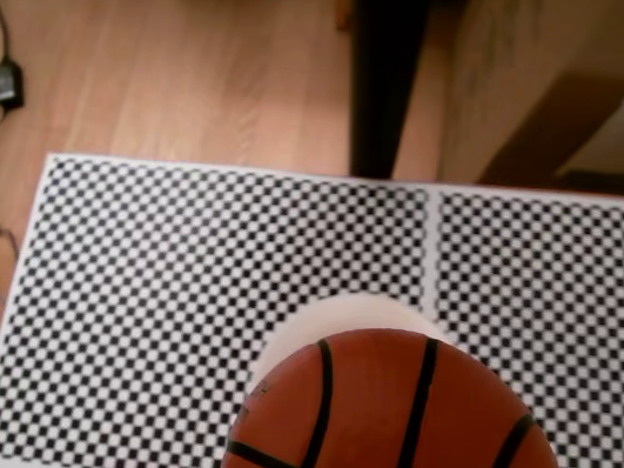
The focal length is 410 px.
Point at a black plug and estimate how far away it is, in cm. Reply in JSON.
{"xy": [9, 79], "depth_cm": 77.6}
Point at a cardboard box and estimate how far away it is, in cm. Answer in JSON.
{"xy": [544, 64], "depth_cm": 42.2}
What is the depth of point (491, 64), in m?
0.584
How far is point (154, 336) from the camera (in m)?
0.255
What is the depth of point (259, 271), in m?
0.263
